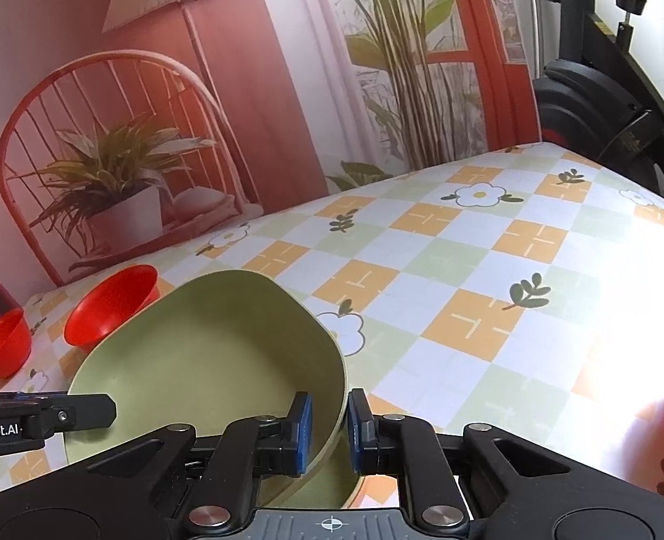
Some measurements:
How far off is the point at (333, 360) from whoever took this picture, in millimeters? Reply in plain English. The depth of the point at (333, 360) is 151 millimeters.
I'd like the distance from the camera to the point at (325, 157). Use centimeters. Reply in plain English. The point at (325, 157) lies at roughly 62.0 centimeters from the camera.
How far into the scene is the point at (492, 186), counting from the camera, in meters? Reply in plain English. Measured from the camera, the point at (492, 186) is 0.413 meters away.
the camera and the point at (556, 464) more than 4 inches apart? No
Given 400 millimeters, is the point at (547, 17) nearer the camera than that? No
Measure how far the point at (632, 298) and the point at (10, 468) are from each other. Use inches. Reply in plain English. The point at (632, 298) and the point at (10, 468) are 22.6 inches apart.
